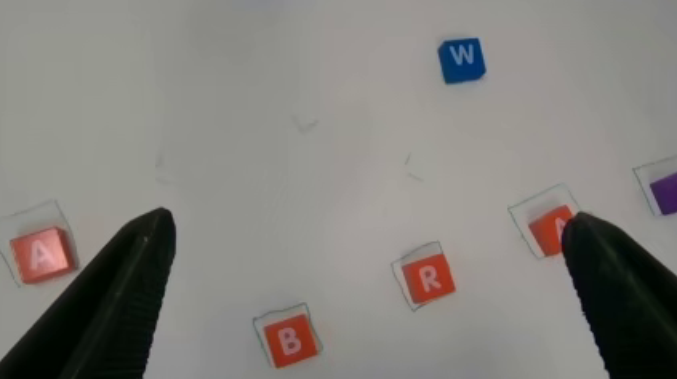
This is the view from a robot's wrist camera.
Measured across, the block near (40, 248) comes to 1.3 inches.
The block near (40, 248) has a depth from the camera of 13.0 inches.
